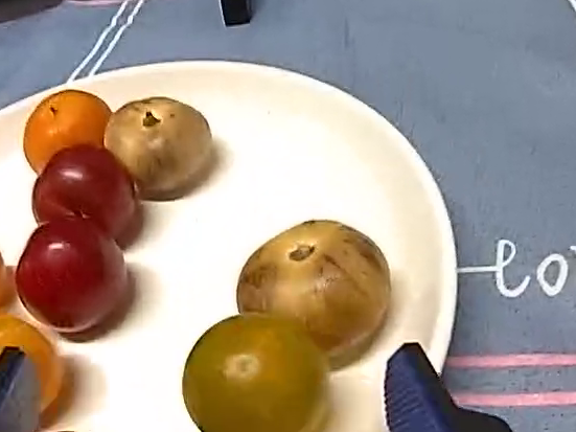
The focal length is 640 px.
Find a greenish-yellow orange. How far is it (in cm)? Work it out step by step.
Pixel: (254, 384)
Endpoints: (183, 375), (323, 396)
Size in pixels = √((323 − 183)² + (396 − 375)²) = 142 px
True size ≈ 3.5 cm
Distance = focal length × true size / size in pixels = 640 × 3.5 / 142 = 15.8 cm
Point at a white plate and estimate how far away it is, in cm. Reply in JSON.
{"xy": [330, 138], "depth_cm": 24.7}
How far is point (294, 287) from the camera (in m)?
0.178
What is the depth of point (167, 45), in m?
0.412
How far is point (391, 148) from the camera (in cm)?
22.0
